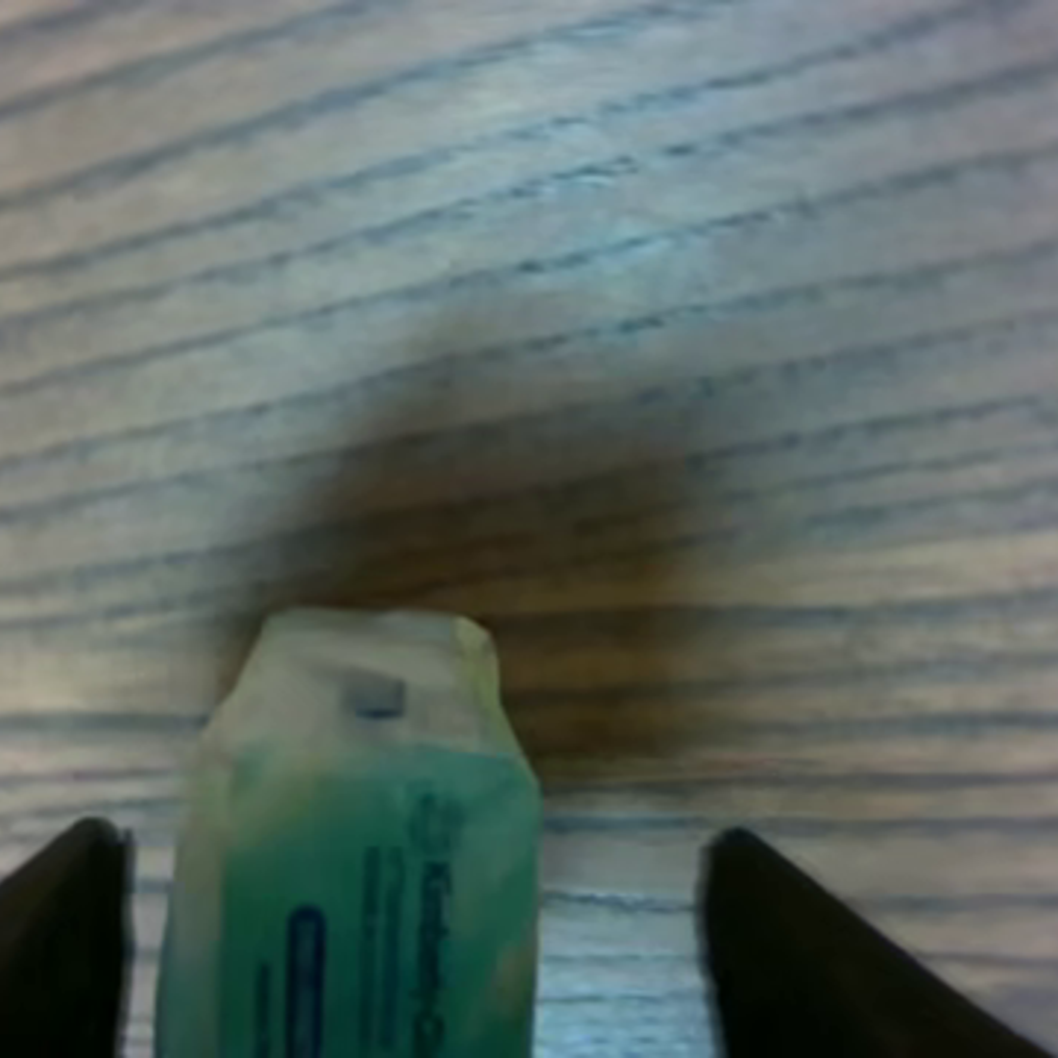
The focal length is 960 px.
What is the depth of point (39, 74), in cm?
11.5
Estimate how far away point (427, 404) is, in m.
0.114
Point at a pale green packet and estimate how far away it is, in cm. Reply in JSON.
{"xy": [348, 944], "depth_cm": 6.7}
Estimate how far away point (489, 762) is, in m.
0.070
